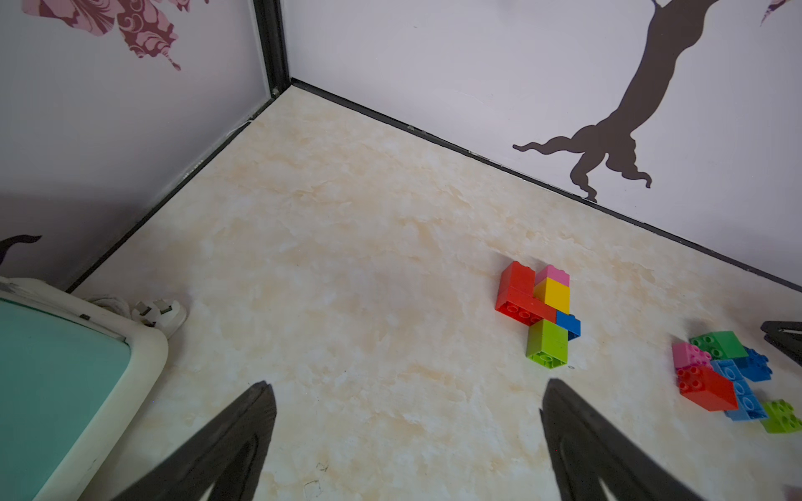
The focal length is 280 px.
Prompt: Tell me the sideways offset of the green brick near (547, 343) relative to the end effector. Measure in cm. No need to be exact. Answer in a sentence.
Response: The side-to-side move that centers the gripper on the green brick near (547, 343) is 16cm right.

Prompt: For the next grasp on the red lego brick near (706, 387), shift left or shift right? Answer in a sentence.
Response: The red lego brick near (706, 387) is positioned to the gripper's right.

Prompt: Would moving the gripper 10cm in its pointing direction leave it still before the green brick near (547, 343)? Answer yes or no.
Response: Yes

